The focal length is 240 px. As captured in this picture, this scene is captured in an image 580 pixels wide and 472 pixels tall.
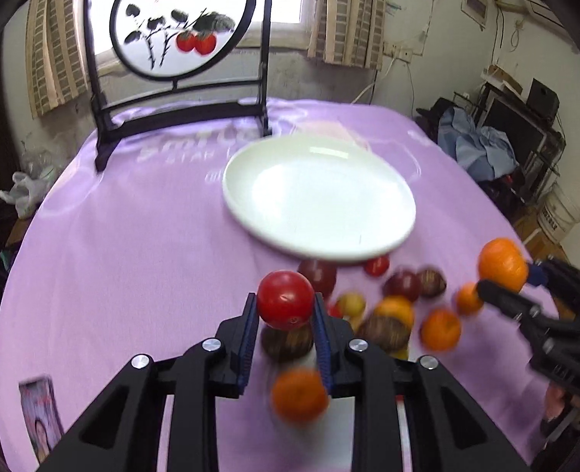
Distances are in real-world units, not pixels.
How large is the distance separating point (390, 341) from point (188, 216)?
25.8 centimetres

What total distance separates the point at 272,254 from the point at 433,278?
18.4 centimetres

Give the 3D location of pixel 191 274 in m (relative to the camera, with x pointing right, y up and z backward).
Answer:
(-0.101, -0.039, -0.226)

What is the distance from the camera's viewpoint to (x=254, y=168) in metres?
0.33

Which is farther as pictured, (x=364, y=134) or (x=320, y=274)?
(x=364, y=134)

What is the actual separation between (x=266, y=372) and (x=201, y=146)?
36.7 centimetres

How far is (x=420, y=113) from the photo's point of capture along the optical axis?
3.425 feet

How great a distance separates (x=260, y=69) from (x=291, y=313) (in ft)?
1.41

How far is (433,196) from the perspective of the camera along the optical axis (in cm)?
35.2

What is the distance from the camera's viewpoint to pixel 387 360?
67mm

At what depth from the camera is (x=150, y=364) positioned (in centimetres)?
6.0

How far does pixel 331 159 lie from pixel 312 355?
0.30 m

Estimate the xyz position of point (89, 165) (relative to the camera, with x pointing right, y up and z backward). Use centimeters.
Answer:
(-40.8, 14.8, -33.7)

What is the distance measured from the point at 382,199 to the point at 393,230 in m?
0.07

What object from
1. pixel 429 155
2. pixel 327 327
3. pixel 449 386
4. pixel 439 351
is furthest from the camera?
pixel 429 155

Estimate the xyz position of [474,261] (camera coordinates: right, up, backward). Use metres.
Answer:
(0.273, -0.035, -0.270)

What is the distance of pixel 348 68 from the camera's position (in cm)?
91.0

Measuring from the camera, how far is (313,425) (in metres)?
0.14

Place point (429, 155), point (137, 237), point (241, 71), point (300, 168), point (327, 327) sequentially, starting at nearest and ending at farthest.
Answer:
1. point (327, 327)
2. point (137, 237)
3. point (300, 168)
4. point (429, 155)
5. point (241, 71)

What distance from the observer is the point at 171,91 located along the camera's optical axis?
34.6 centimetres

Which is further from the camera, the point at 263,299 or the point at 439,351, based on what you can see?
the point at 439,351

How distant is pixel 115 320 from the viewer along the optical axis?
0.18 metres

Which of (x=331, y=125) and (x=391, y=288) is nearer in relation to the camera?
(x=391, y=288)
